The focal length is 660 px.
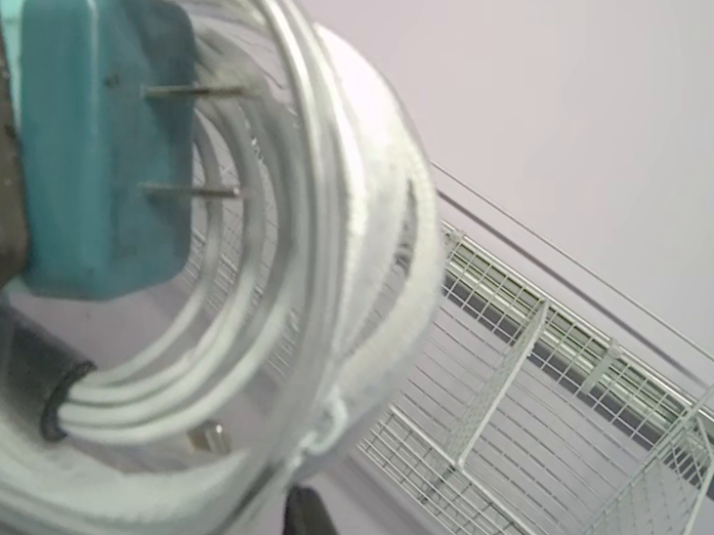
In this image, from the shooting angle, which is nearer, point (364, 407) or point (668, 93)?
point (364, 407)

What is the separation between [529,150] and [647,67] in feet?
0.304

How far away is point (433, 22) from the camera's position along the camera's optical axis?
0.540 m

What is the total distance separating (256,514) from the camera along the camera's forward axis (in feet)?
0.238

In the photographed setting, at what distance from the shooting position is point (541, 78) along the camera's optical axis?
523mm

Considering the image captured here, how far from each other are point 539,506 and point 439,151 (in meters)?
0.250

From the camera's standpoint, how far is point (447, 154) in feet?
1.778

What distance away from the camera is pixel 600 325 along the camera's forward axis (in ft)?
1.708

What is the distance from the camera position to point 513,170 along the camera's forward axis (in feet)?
1.741

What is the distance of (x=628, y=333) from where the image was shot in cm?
51.7

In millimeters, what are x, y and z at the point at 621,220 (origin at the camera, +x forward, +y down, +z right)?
(515, -36, 179)

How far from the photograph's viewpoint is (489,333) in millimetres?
543

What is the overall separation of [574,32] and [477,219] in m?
0.147

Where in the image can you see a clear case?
(287, 248)

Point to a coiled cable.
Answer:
[166,408]

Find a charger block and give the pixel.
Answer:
[105,157]

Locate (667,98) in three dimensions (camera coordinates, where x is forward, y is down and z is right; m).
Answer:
(0.504, -0.115, 0.210)
